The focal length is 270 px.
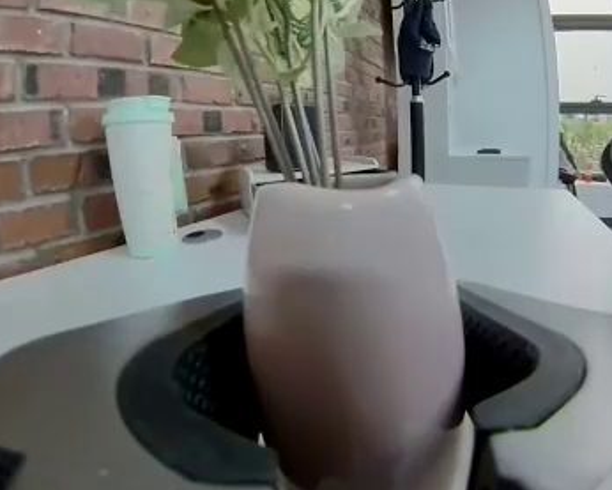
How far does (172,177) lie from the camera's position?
13.38 inches

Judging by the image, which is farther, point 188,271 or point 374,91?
point 374,91

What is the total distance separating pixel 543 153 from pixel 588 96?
753 millimetres

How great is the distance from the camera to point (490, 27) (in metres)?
1.34

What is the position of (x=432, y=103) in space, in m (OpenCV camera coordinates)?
(0.544, -0.594, 0.950)

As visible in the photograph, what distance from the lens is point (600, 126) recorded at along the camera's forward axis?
1327mm

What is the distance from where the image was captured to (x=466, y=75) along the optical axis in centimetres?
162.8

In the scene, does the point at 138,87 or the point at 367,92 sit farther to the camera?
the point at 367,92

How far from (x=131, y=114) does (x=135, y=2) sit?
0.712ft

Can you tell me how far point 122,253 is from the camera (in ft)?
1.14

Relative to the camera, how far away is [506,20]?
4.103 feet

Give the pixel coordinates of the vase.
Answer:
(352, 333)

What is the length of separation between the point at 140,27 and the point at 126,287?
37.0 cm

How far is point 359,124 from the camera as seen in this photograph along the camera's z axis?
92.3cm

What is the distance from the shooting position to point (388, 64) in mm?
1057

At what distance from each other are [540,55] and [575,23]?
620 mm

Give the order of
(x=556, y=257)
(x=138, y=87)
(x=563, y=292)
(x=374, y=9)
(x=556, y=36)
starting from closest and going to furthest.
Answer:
(x=563, y=292) < (x=556, y=257) < (x=138, y=87) < (x=374, y=9) < (x=556, y=36)

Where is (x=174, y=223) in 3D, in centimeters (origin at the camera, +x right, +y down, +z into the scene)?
(-17.6, -2.2, 35.3)
